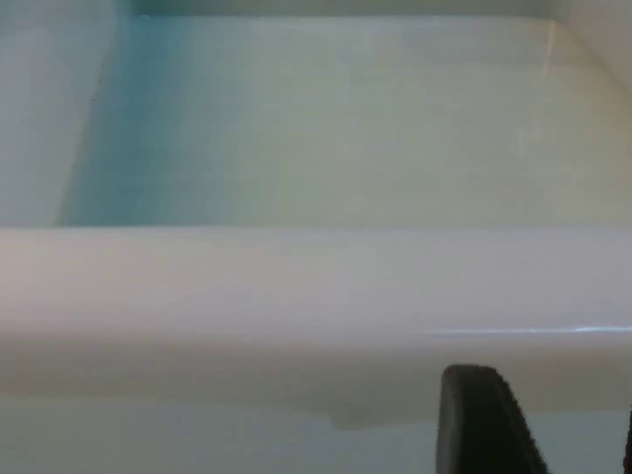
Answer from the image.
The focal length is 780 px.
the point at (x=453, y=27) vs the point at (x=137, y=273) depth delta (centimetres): 44
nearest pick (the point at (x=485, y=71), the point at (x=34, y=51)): point at (x=34, y=51)
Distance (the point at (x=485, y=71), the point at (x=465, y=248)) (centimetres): 40
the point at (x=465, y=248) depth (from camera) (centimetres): 14
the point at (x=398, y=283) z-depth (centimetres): 13
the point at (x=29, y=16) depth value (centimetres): 36
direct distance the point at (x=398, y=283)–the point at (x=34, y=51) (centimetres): 29
